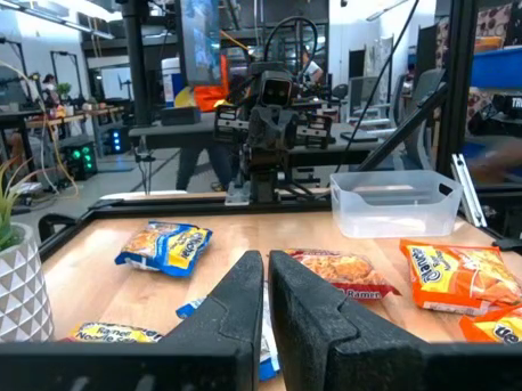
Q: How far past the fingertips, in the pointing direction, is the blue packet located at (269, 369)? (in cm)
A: In the pointing direction, the distance still to close between the jaws and the blue packet located at (269, 369) is 15.7 centimetres.
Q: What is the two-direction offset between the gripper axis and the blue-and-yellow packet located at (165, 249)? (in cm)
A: To line the gripper up with the blue-and-yellow packet located at (165, 249) in its own frame, it should move 10.6 centimetres left and 17.5 centimetres down.
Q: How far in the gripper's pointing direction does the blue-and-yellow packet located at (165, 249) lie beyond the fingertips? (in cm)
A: Ignoring sideways offset, the blue-and-yellow packet located at (165, 249) is ahead of the fingertips along the gripper's axis by 37.2 centimetres.
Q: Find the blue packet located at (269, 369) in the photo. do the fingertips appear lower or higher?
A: The fingertips are higher in the photo.
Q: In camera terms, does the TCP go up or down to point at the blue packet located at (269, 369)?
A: Going by the hand-eye camera, the hand must shift toward the blue packet located at (269, 369) down.
